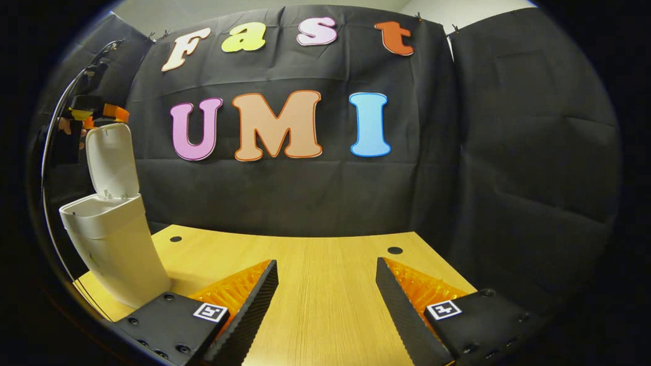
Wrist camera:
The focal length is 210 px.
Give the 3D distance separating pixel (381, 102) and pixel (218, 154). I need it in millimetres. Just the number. 716
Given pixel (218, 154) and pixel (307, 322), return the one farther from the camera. pixel (218, 154)
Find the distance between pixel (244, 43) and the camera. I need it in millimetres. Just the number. 732
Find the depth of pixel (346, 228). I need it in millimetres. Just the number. 821
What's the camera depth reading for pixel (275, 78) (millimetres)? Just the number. 743
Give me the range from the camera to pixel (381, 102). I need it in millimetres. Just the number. 765
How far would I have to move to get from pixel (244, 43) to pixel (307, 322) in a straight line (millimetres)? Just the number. 1229
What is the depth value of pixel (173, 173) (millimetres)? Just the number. 751
